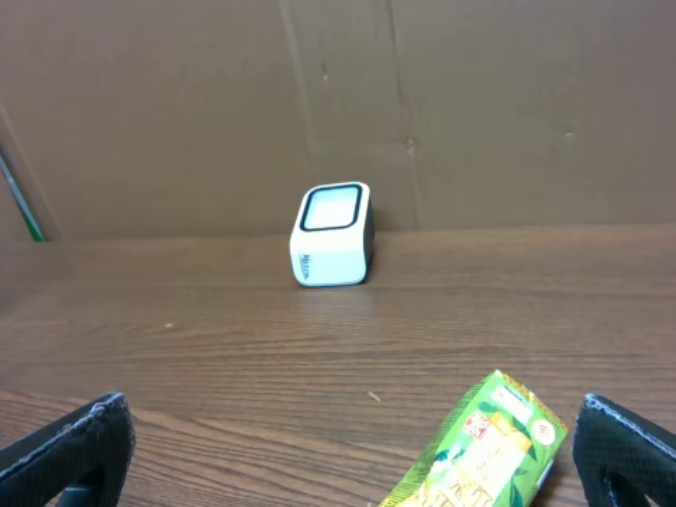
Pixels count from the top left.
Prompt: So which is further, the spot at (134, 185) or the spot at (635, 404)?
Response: spot at (134, 185)

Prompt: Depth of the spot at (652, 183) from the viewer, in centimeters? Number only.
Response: 51.7

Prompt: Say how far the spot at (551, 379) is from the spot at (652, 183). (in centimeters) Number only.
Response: 32.2

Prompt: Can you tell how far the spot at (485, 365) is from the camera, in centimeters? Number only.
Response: 37.0

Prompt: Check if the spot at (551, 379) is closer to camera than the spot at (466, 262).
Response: Yes.

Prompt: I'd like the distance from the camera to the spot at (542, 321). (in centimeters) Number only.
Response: 40.4

